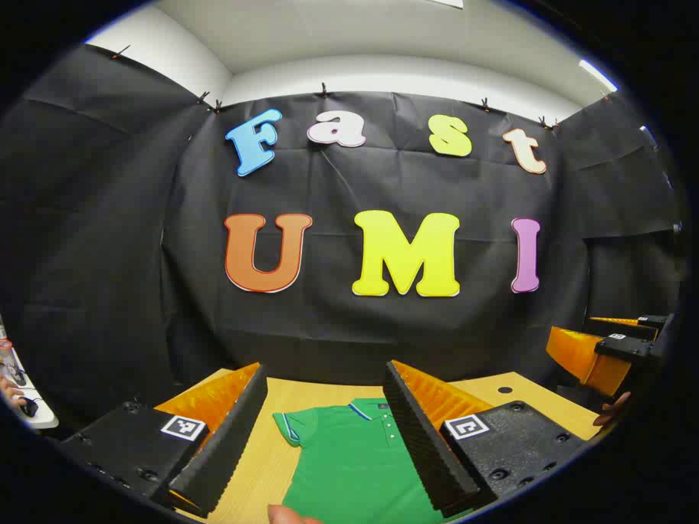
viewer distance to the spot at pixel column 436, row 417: 80 mm.
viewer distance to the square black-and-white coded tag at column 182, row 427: 52 mm.
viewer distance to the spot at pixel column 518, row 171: 741 mm.
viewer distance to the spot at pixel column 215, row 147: 872 mm.
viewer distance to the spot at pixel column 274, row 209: 823 mm.
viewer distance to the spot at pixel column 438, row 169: 810 mm.
